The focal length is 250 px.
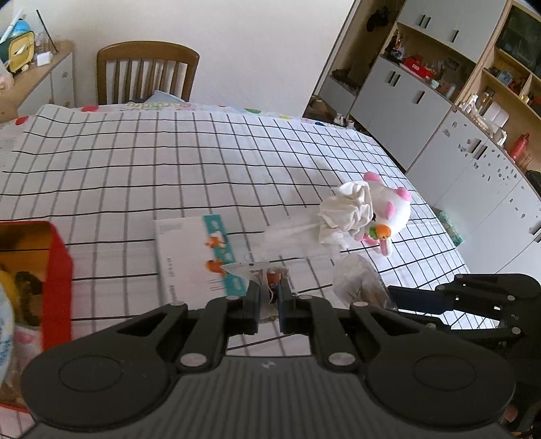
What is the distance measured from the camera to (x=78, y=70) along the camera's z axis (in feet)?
2.357

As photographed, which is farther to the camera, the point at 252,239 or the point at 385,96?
the point at 385,96

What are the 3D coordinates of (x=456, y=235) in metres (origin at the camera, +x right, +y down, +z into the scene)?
(1.544, 0.085, 1.657)

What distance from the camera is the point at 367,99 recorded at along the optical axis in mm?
2292

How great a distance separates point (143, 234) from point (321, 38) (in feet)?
4.385

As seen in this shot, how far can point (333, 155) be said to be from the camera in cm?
55.1

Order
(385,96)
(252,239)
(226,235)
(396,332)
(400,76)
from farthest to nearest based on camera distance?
(385,96) > (400,76) > (252,239) > (226,235) > (396,332)

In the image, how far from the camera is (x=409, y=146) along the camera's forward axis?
197.7cm

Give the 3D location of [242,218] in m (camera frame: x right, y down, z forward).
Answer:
(-0.035, -0.009, 0.350)

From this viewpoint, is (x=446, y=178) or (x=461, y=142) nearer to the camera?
(x=461, y=142)

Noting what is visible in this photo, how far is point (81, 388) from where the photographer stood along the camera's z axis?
37 mm

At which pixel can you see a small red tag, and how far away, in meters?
(273, 279), 0.149 meters

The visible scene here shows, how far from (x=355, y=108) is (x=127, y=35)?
2.394m

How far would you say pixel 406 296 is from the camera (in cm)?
17.8

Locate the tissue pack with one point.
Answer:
(189,257)

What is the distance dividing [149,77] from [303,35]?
0.782 m

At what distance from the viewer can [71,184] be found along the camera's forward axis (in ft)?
0.938

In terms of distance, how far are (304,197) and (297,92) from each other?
1150 mm

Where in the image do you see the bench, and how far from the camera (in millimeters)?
[169,162], 374 millimeters

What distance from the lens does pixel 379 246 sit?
0.405 meters
